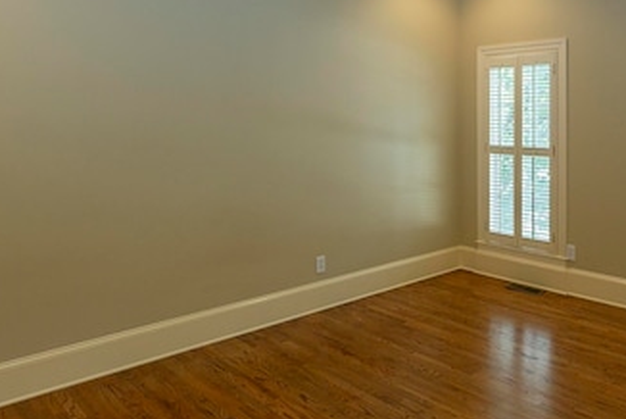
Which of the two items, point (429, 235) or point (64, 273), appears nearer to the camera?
point (64, 273)

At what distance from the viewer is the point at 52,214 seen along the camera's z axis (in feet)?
12.4

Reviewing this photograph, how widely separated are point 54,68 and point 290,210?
1.78 metres

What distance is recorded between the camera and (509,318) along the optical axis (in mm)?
4472

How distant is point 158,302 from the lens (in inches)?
165

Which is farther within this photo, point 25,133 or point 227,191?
point 227,191

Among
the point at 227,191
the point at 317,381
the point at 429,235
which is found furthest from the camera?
the point at 429,235

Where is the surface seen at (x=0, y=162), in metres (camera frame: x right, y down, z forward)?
(-1.60, -0.24, 3.62)

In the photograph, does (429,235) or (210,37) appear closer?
(210,37)

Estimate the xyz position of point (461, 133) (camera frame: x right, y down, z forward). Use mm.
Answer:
(1425, -723, 5807)

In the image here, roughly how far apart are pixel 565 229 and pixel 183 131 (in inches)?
121

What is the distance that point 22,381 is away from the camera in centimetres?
372

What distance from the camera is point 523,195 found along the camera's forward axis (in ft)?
17.2

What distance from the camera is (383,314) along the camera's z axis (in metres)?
4.77

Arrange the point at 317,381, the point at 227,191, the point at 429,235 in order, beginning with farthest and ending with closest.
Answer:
the point at 429,235
the point at 227,191
the point at 317,381

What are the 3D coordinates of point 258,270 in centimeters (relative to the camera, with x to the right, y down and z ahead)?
(-37, 44, 463)

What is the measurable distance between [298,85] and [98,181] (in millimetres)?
1578

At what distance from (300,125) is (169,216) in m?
1.19

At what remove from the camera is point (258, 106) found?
179 inches

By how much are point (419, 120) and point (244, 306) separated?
2272mm

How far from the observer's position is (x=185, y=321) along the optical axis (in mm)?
4286

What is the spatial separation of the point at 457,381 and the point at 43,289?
7.83 feet

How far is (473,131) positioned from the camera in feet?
18.7
